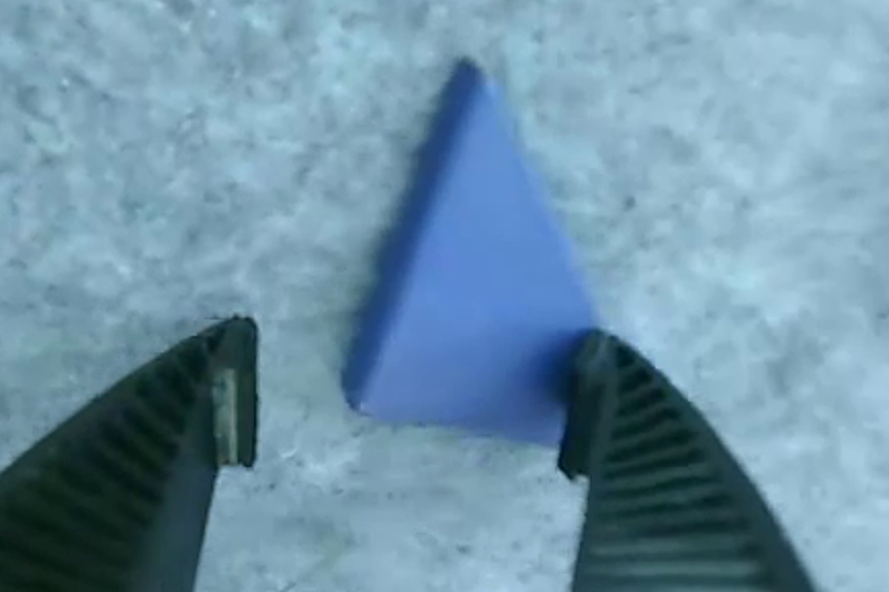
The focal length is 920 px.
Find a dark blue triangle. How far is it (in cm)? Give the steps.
Pixel: (480, 310)
Endpoints: (397, 231), (589, 295)
Size in pixels = √((589 − 397)² + (295 − 231)²) = 202 px
Physical size ≈ 2.7 cm
Distance from the camera = focal length × physical size ÷ size in pixels = 920 × 2.7 ÷ 202 = 12.3 cm
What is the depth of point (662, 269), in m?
0.124
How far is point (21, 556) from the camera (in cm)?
8.3
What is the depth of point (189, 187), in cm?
11.9
